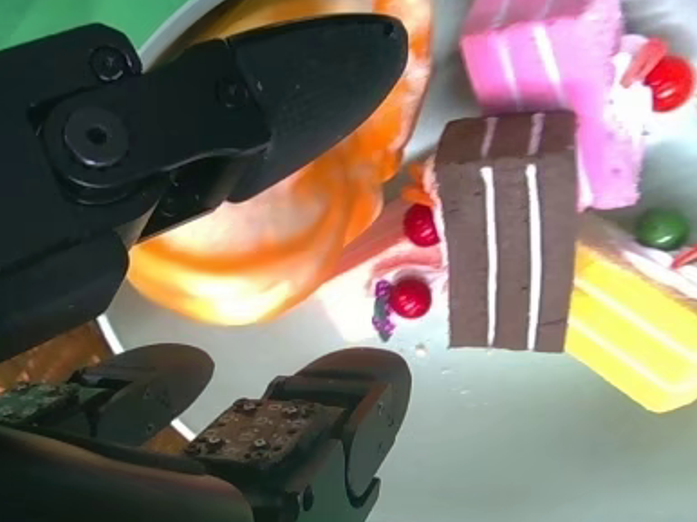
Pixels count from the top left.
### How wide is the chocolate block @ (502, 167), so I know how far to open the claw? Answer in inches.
1.3in

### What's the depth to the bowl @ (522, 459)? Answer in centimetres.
24.4cm

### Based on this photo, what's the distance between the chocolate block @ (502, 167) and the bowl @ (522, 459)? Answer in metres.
0.117m

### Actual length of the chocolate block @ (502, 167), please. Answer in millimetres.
64mm

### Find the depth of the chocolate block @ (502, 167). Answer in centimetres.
16.9cm

